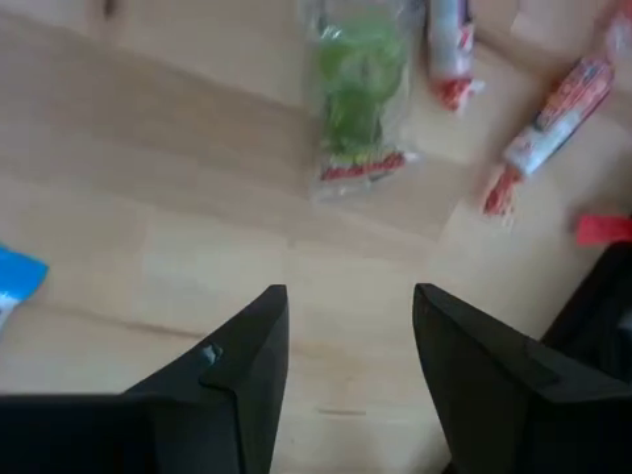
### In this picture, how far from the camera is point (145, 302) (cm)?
Around 15.5 cm

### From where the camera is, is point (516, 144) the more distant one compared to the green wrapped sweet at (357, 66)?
Yes

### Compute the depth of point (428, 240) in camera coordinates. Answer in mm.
Around 166 mm

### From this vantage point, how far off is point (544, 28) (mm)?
Around 133 mm

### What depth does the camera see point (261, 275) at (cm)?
Around 15.9 cm

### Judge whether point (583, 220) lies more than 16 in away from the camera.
No

